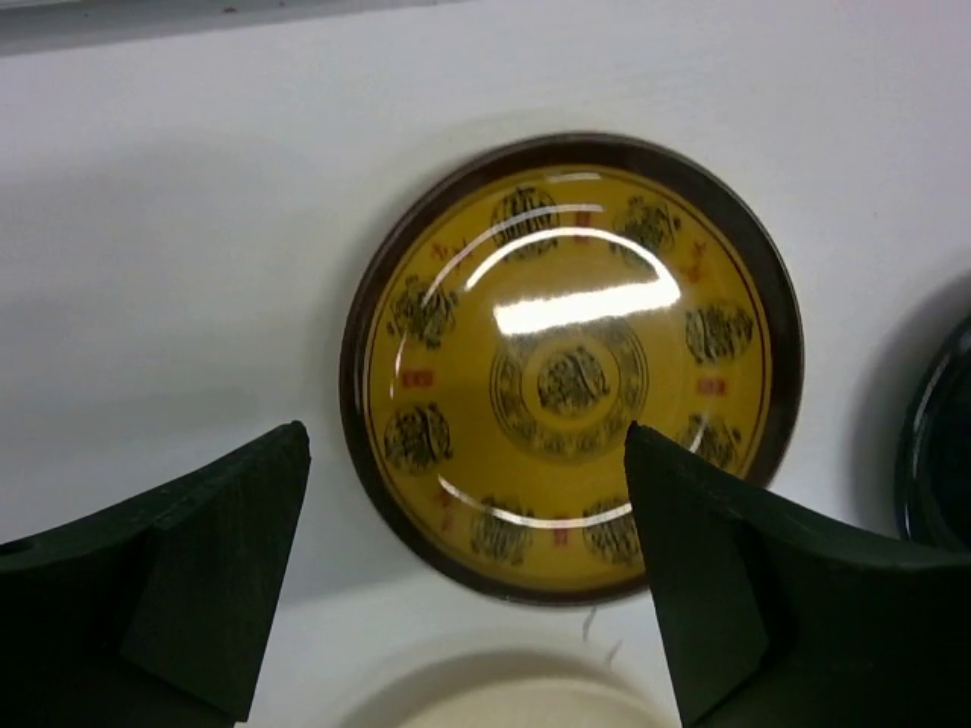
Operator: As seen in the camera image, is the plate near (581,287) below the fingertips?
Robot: no
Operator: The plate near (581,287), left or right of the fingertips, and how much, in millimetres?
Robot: 37 to the right
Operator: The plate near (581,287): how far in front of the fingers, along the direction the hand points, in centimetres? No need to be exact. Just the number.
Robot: 6
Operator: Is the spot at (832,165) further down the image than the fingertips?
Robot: no
